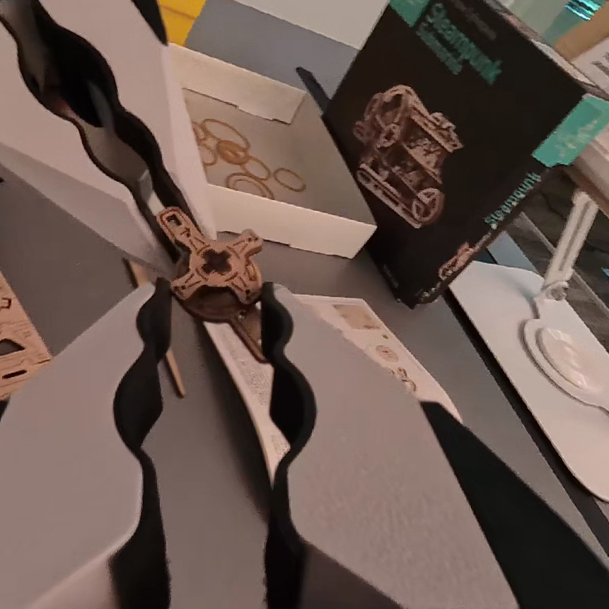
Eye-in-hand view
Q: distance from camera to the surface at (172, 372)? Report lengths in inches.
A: 10.8
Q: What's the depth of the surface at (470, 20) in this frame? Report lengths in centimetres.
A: 40.1
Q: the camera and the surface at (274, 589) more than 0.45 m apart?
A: No
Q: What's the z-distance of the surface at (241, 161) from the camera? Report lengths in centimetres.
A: 45.9
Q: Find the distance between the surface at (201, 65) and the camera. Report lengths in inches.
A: 19.0
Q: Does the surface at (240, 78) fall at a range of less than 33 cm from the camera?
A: No
